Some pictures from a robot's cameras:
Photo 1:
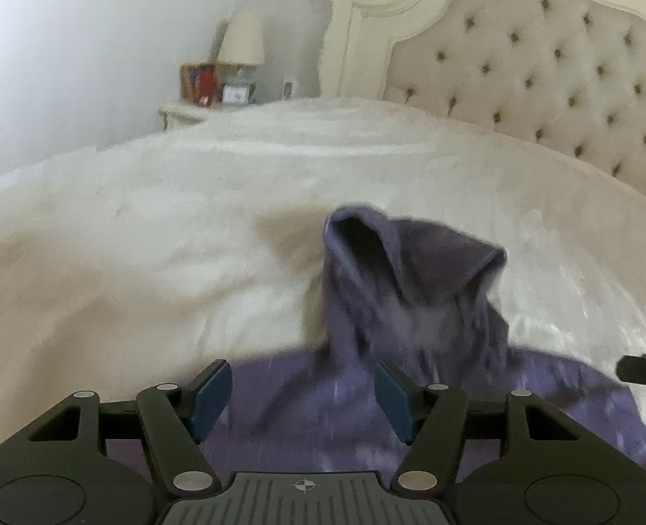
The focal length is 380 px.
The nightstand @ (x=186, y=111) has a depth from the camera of 121.9 centimetres.
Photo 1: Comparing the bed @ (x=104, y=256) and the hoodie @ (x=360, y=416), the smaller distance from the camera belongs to the hoodie.
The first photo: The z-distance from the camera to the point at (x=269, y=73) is 142.4 centimetres.
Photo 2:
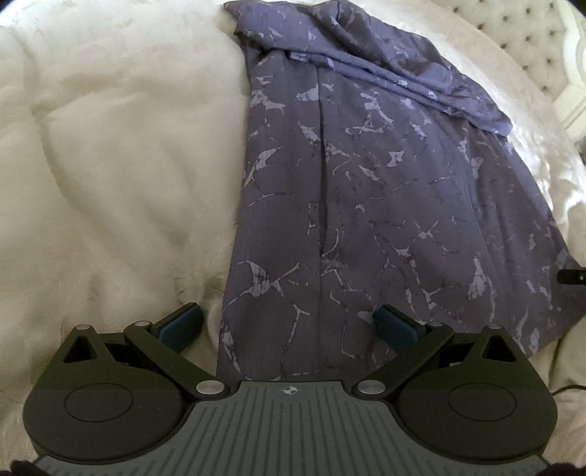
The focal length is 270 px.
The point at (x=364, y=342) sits 14.1 centimetres from the camera.
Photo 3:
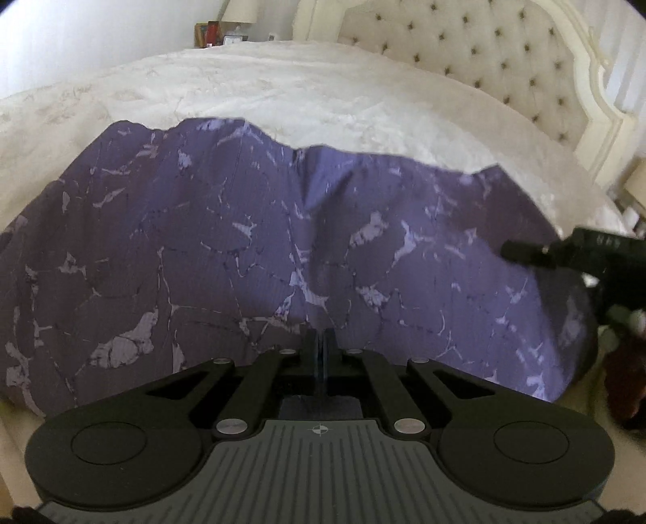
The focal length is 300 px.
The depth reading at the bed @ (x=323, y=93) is 52.2 centimetres.
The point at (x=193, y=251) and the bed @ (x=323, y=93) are 50.6 centimetres apart.
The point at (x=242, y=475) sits 4.7 centimetres from the camera.
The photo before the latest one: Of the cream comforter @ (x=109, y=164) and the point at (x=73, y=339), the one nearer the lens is the point at (x=73, y=339).
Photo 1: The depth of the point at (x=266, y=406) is 23.8 centimetres.
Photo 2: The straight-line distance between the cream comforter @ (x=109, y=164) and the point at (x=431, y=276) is 22.7 centimetres.
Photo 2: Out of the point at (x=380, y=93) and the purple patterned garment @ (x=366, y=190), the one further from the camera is the point at (x=380, y=93).
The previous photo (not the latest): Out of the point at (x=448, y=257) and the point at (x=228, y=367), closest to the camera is the point at (x=228, y=367).
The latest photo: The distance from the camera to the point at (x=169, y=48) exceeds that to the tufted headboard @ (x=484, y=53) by 20.3 centimetres.
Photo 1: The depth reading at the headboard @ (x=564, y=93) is 91.9 centimetres.
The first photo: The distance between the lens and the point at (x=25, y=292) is 26.7 centimetres.
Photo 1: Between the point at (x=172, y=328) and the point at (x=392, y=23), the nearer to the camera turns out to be the point at (x=172, y=328).
